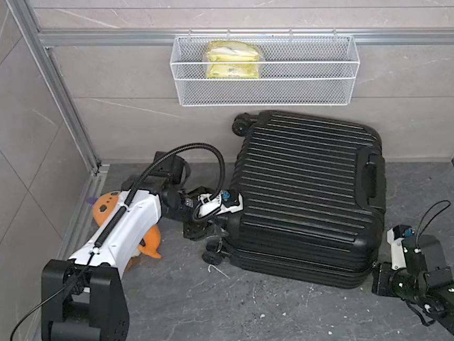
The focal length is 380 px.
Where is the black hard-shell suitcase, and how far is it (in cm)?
(309, 193), 88.6 cm
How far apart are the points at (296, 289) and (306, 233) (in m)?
0.203
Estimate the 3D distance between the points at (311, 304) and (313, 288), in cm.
4.4
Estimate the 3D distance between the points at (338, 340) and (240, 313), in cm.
23.6
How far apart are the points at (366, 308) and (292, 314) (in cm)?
18.1
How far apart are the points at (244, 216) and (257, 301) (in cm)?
24.0
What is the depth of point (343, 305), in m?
0.928
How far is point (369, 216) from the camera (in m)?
0.853
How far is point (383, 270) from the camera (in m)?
0.772
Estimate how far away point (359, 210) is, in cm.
84.9
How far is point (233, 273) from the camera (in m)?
0.984
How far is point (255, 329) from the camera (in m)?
0.890
